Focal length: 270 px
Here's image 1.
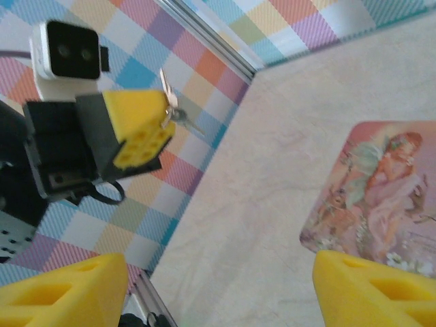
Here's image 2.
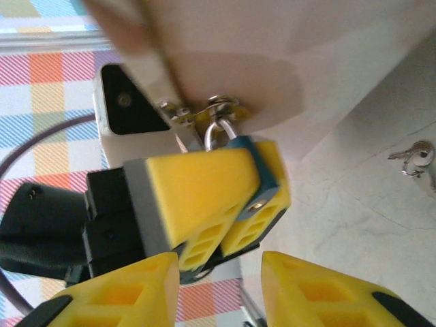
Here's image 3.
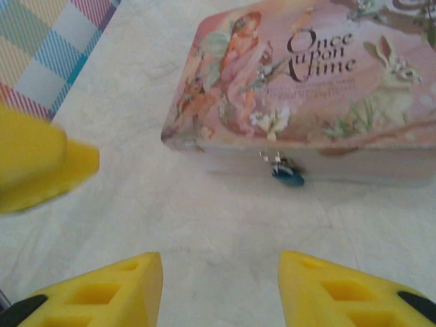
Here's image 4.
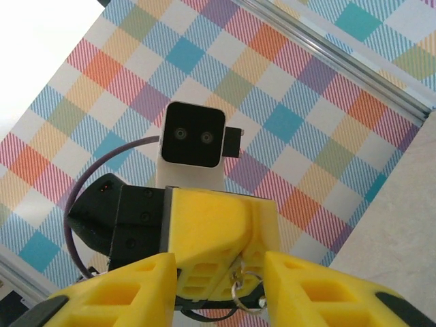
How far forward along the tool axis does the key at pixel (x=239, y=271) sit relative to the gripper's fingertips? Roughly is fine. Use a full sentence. Counting only the direction the gripper points, the key at pixel (x=239, y=271) is ahead of the jaw tips by 8 millimeters.
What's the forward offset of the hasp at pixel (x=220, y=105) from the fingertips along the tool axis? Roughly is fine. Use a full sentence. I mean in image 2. The fingertips would draw level with the hasp at pixel (x=220, y=105) after a forward move of 32 millimeters.
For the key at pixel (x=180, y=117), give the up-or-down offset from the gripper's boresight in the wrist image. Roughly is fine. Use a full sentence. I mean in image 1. Looking through the wrist camera, the vertical separation between the gripper's forward line and the key at pixel (x=180, y=117) is 21 millimeters up.
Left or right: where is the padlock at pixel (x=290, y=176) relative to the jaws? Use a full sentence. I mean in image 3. With respect to the fingers, the padlock at pixel (x=290, y=176) is located on the right.
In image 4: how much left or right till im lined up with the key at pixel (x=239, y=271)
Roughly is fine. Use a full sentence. The sideways correction needed to align the end effector with the key at pixel (x=239, y=271) is 8 millimeters to the right.
